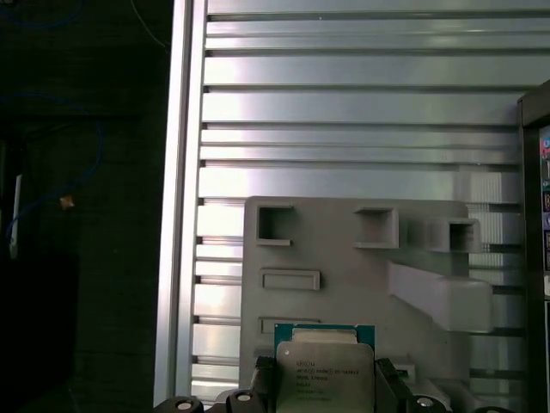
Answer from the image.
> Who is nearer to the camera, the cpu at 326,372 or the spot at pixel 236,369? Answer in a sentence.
Checking the cpu at 326,372 against the spot at pixel 236,369, the one with less depth is the cpu at 326,372.
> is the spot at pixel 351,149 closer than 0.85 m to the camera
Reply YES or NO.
YES
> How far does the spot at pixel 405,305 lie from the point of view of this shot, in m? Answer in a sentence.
The camera sees the spot at pixel 405,305 at a depth of 0.321 m.
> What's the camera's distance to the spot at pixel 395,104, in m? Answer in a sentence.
In camera coordinates, the spot at pixel 395,104 has a depth of 0.342 m.
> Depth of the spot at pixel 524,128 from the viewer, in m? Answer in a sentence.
The camera is separated from the spot at pixel 524,128 by 0.316 m.
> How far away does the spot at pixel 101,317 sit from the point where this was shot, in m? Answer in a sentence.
Along the camera's viewing axis, the spot at pixel 101,317 is 1.166 m out.
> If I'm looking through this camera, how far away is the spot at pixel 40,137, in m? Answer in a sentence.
Relative to the camera, the spot at pixel 40,137 sits at a depth of 1.227 m.
